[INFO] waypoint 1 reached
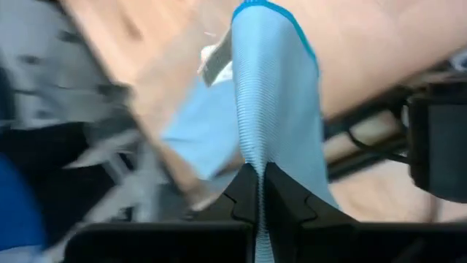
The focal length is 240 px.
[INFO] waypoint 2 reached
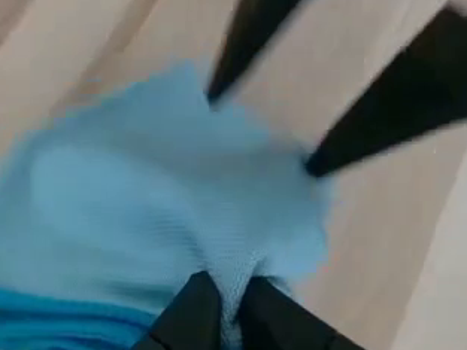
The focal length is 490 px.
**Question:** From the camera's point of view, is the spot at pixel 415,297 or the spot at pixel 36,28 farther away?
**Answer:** The spot at pixel 415,297.

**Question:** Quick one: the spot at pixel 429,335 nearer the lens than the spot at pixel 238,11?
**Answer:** Nope.

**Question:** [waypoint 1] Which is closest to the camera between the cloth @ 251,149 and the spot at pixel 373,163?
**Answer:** The cloth @ 251,149.

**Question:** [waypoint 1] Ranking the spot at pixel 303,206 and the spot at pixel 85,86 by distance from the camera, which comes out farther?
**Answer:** The spot at pixel 85,86.

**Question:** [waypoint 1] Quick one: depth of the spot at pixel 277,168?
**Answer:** About 9.9 cm.

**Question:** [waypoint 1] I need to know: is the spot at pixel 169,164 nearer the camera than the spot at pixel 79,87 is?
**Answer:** Yep.

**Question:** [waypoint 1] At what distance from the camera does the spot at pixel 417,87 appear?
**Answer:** About 26.4 cm.

